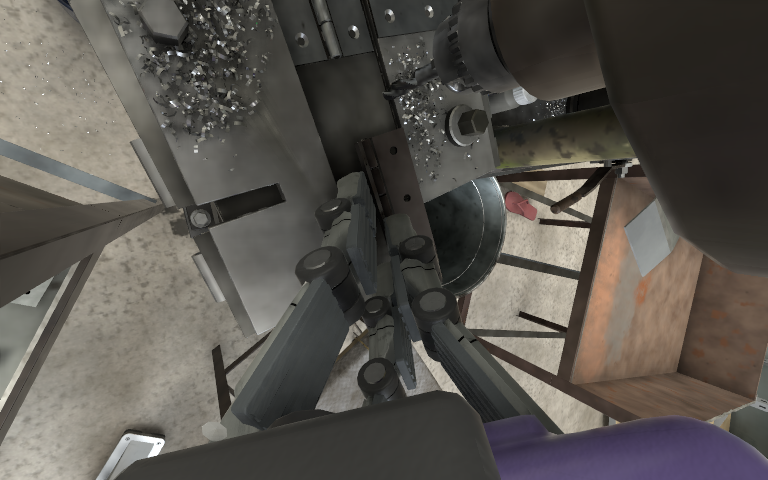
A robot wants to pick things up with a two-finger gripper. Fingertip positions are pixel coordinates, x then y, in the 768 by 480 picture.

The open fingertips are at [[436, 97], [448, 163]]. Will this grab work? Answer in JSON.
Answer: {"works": false, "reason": "slips"}

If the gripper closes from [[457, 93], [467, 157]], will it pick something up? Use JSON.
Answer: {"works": true}

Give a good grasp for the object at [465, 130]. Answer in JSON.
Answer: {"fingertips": [[454, 86], [466, 164]]}

